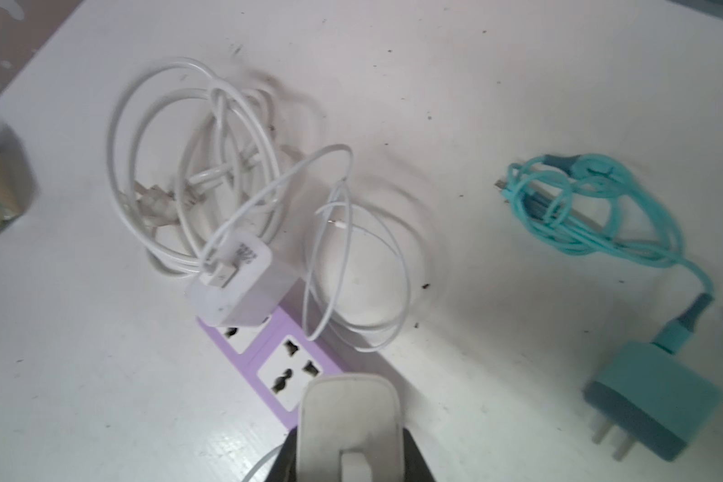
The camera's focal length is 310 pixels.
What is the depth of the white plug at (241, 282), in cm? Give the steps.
Real span ≈ 4.9 cm
Edge pixels: (209, 325), (269, 247)
Apparent span = sqrt((269 - 209)^2 + (325 - 247)^2) = 98 px
Distance = focal length * real span / apparent span = 310 * 4.9 / 98 = 15.5 cm
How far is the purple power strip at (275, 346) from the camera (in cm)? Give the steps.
Real span ≈ 4.9 cm
Edge pixels: (243, 375), (300, 326)
Apparent span = sqrt((300 - 243)^2 + (375 - 326)^2) = 75 px
Distance = focal length * real span / apparent span = 310 * 4.9 / 75 = 20.3 cm
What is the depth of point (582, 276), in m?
0.210
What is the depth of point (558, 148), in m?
0.232
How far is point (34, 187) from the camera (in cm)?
31.7
